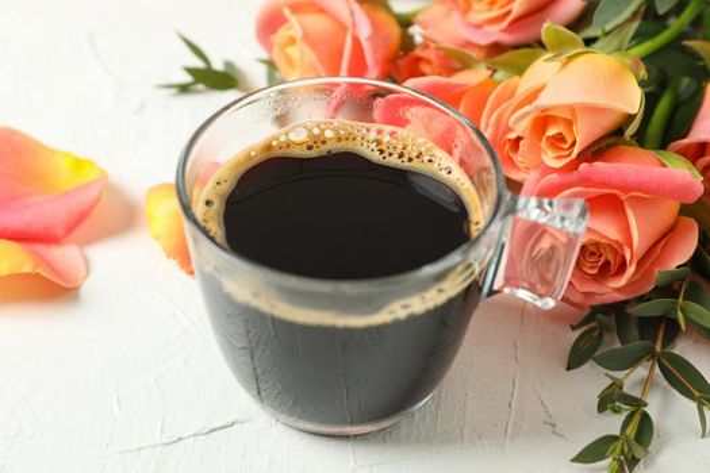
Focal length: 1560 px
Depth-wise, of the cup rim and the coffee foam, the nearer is the cup rim.
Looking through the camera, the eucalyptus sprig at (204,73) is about 55.2 cm away.
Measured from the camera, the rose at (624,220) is 43.5 cm away.
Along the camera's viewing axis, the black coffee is 41.2 cm out.
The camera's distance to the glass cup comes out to 38.9 cm.
